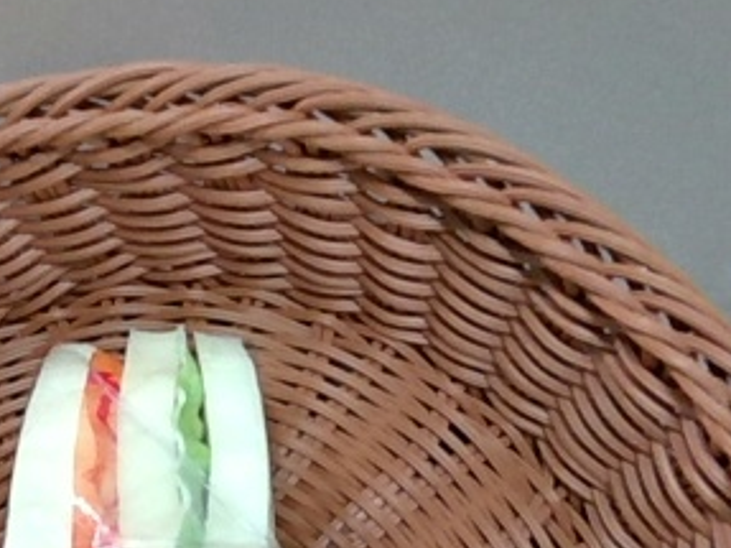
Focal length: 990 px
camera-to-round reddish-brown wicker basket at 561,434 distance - 22.5 cm
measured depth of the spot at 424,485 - 23.4 cm
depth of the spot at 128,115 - 20.8 cm
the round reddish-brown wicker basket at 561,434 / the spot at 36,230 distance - 12.9 cm
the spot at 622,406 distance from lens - 20.7 cm
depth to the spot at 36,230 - 22.9 cm
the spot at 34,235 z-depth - 23.1 cm
